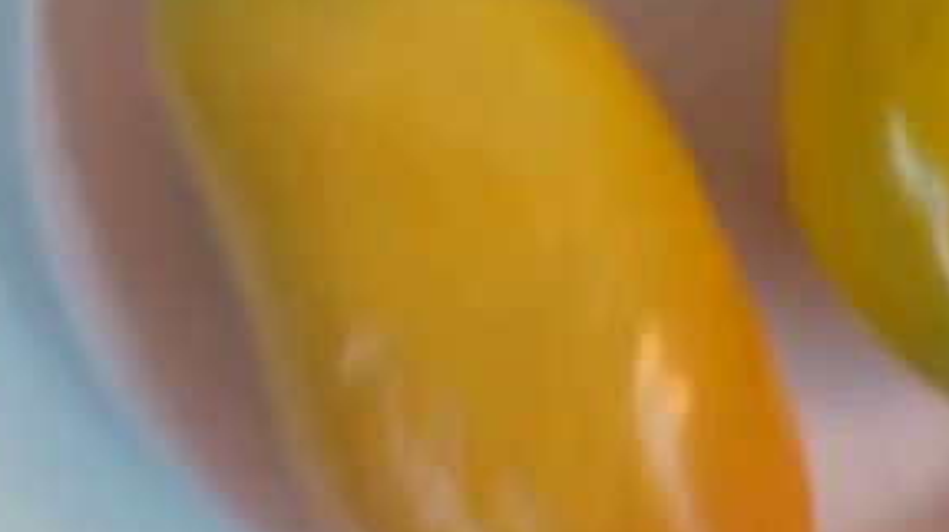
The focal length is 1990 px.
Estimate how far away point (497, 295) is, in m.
0.256
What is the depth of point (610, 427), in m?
0.252
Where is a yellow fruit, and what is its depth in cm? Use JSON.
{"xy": [517, 355], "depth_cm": 25.3}
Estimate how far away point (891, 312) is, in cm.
24.8
